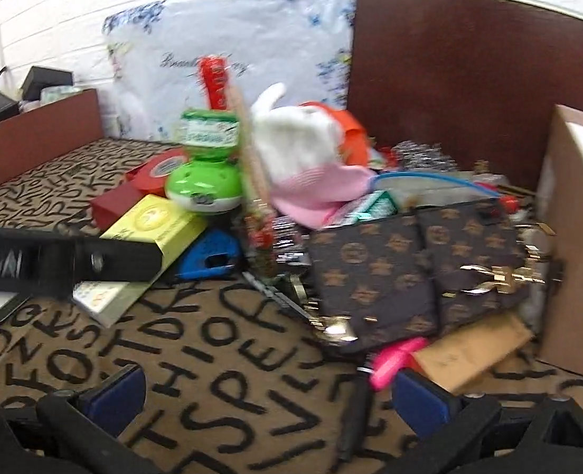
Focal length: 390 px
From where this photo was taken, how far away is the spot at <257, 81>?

55.2 cm

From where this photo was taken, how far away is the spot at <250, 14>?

50.2 cm

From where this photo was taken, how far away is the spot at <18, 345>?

23.7 cm

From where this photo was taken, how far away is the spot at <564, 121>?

28.7 cm

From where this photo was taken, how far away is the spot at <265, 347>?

25.1 cm

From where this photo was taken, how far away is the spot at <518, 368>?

21.8 cm

